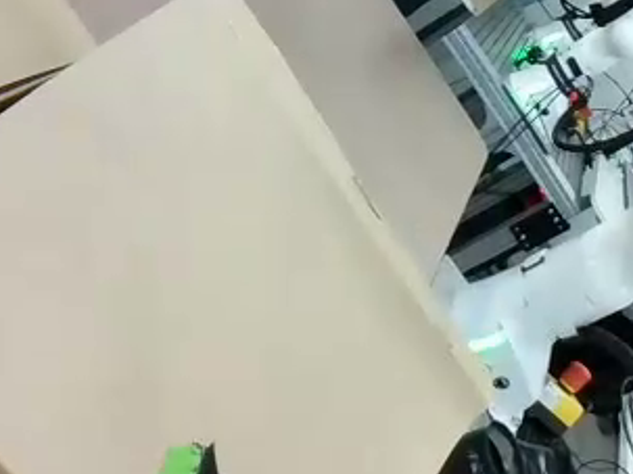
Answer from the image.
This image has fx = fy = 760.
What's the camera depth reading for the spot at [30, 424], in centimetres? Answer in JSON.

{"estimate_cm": 25.0}

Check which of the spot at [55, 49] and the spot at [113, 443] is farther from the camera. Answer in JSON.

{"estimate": "spot at [55, 49]"}

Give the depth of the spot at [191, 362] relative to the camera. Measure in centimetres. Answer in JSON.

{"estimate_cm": 30.5}

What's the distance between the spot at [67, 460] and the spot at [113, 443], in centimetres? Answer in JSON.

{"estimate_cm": 2.1}

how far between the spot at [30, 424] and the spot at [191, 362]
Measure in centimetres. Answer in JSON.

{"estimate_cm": 7.6}

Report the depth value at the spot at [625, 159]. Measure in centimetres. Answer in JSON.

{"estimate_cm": 244.4}

